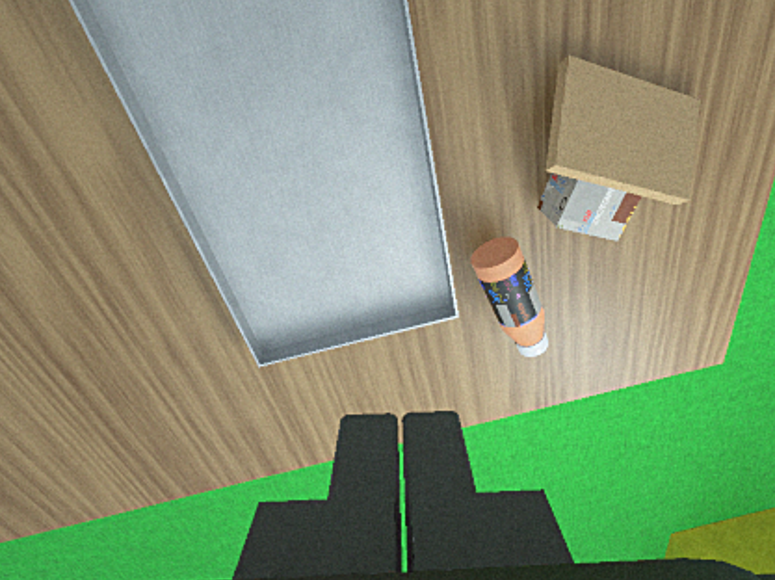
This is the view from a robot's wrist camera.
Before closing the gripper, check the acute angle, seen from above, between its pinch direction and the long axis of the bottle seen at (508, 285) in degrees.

65 deg.

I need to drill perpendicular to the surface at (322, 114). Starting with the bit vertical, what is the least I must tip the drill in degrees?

0 deg.

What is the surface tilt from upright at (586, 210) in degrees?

90 deg.

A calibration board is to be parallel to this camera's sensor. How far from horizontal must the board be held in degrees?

31 deg.

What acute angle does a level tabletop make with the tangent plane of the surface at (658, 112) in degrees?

35 deg.

